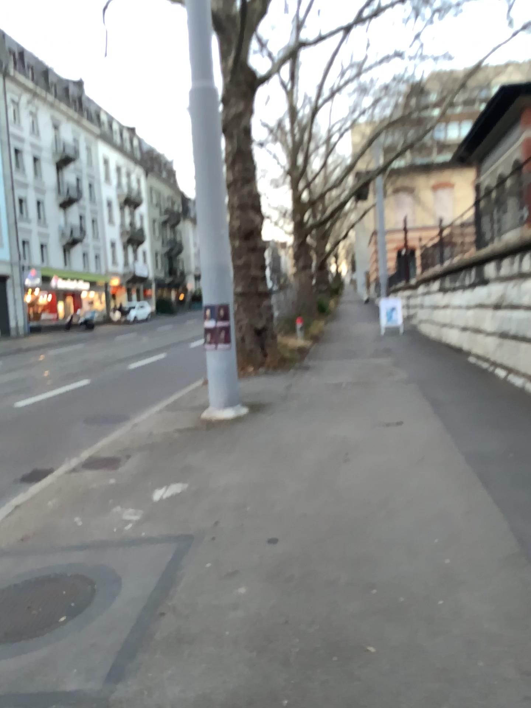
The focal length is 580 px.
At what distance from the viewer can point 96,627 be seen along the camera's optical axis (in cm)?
293

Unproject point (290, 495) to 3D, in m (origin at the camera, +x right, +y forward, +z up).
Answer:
(0.20, 4.51, -1.15)

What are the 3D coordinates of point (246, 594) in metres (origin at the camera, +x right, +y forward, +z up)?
(-0.10, 3.09, -1.32)

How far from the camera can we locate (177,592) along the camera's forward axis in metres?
3.20

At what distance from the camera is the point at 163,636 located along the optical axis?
2.78 m

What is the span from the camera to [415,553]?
3.38 meters

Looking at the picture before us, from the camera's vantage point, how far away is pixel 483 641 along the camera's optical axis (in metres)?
2.52

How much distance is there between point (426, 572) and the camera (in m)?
3.15

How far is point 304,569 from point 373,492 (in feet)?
4.12

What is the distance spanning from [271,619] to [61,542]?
187 centimetres

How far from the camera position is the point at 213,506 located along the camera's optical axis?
4434mm

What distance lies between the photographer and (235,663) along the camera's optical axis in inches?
98.9

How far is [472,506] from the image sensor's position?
13.0ft

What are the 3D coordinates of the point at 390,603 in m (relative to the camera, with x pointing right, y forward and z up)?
(0.62, 2.88, -1.27)
